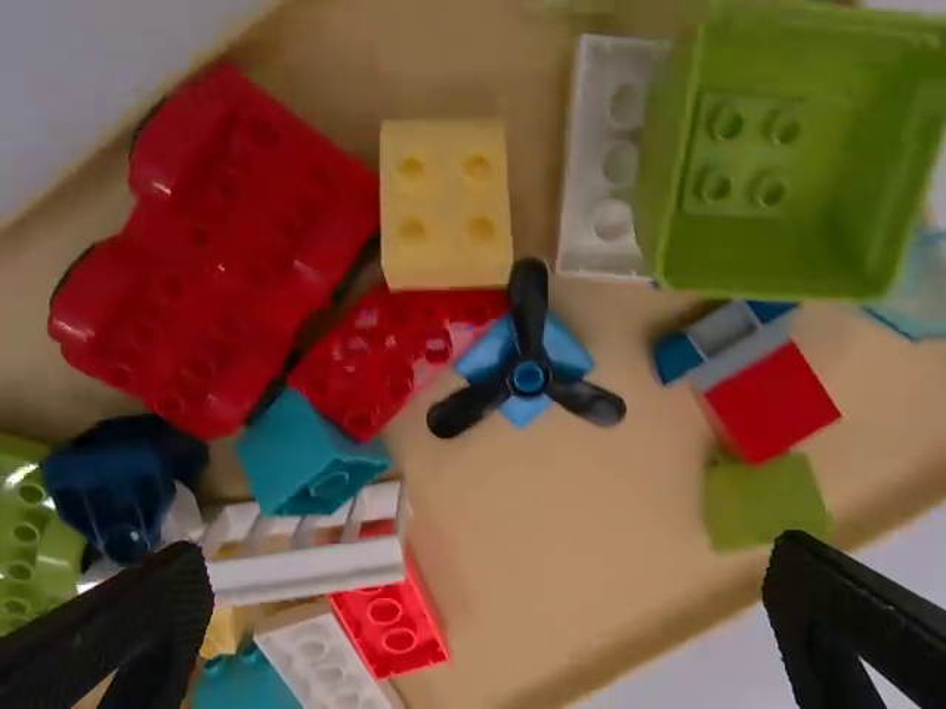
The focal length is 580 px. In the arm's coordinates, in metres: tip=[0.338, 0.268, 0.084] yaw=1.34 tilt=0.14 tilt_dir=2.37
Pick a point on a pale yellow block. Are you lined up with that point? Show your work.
Pale yellow block: pixel (445, 204)
Spot straight below the gripper: (468, 384)
Error right in the image ≈ -0.005 m
Error up in the image ≈ 0.052 m
Image right, in the arm's axes = (cos(yaw), sin(yaw)) = (cos(1.34), sin(1.34)) = (0.229, 0.973)
Image up, in the arm's axes = (-sin(yaw), cos(yaw)) = (-0.973, 0.229)
Move = error right * image right + error up * image up = -0.005 * (0.229, 0.973) + 0.052 * (-0.973, 0.229) = (-0.052, 0.007) m
Goal = tip + move = (0.338, 0.268) + (-0.052, 0.007) = (0.286, 0.275) m
Distance to move = sqrt((-0.052)^2 + 0.007^2) = 0.052 m
Lined up (within 0.02 m)? 0.052 >= 0.02, so no
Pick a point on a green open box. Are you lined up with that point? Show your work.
Green open box: pixel (902, 164)
Spot straight below the gripper: (468, 384)
Error right in the image ≈ 0.106 m
Error up in the image ≈ 0.062 m
Image right, in the arm's axes = (cos(yaw), sin(yaw)) = (cos(1.34), sin(1.34)) = (0.229, 0.973)
Image up, in the arm's axes = (-sin(yaw), cos(yaw)) = (-0.973, 0.229)
Move = error right * image right + error up * image up = 0.106 * (0.229, 0.973) + 0.062 * (-0.973, 0.229) = (-0.036, 0.117) m
Goal = tip + move = (0.338, 0.268) + (-0.036, 0.117) = (0.302, 0.385) m
Distance to move = sqrt((-0.036)^2 + 0.117^2) = 0.122 m
Lined up (within 0.02 m)? 0.122 >= 0.02, so no
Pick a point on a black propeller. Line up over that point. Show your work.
Black propeller: pixel (528, 371)
Spot straight below the gripper: (468, 384)
Error right in the image ≈ 0.018 m
Error up in the image ≈ 0.003 m
Image right, in the arm's axes = (cos(yaw), sin(yaw)) = (cos(1.34), sin(1.34)) = (0.229, 0.973)
Image up, in the arm's axes = (-sin(yaw), cos(yaw)) = (-0.973, 0.229)
Move = error right * image right + error up * image up = 0.018 * (0.229, 0.973) + 0.003 * (-0.973, 0.229) = (0.001, 0.018) m
Goal = tip + move = (0.338, 0.268) + (0.001, 0.018) = (0.339, 0.286) m
Distance to move = sqrt(0.001^2 + 0.018^2) = 0.018 m
Already lined up (within 0.02 m)? 0.018 < 0.02, so yes
